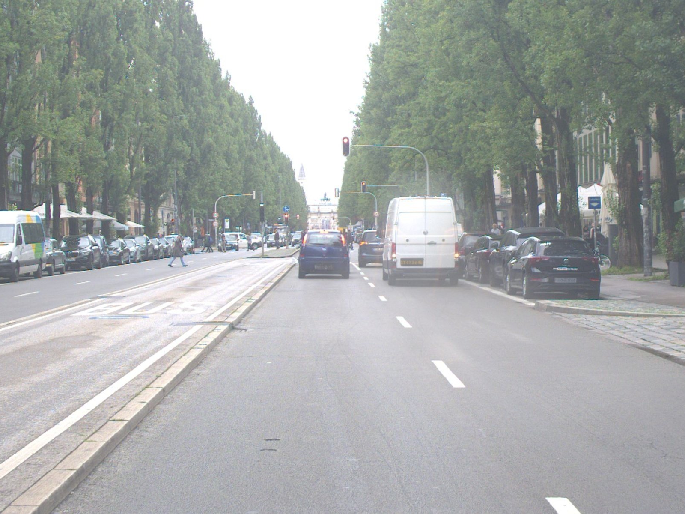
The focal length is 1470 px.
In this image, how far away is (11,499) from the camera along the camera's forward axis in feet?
25.7

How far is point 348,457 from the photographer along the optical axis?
9911 millimetres

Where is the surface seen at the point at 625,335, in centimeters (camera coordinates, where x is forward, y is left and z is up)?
(2158, -415, -114)

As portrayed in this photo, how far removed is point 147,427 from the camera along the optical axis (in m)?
11.2

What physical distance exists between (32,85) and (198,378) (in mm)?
56605

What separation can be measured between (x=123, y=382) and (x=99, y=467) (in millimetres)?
4814

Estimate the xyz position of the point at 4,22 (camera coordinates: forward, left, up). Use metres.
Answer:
(61.06, 14.10, 9.70)

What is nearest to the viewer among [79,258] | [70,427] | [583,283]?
[70,427]

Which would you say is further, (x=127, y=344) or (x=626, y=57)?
(x=626, y=57)

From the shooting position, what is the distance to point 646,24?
41727 millimetres

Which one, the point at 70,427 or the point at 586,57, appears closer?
the point at 70,427

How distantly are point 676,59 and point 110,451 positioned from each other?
1069 inches

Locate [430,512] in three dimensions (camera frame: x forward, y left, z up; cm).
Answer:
(803, -48, -139)

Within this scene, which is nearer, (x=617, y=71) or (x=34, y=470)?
(x=34, y=470)

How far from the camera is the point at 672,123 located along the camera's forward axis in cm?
4124

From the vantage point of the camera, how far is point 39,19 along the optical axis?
6843 centimetres

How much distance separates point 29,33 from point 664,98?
40.2 meters

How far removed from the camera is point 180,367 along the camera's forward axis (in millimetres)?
15282

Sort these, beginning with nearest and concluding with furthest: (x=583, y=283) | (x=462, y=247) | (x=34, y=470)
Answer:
1. (x=34, y=470)
2. (x=583, y=283)
3. (x=462, y=247)

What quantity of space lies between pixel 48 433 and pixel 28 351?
7.32 metres

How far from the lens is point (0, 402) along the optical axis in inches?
479

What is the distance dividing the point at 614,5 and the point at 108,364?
28.3 meters

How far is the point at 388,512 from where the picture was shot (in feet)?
26.4
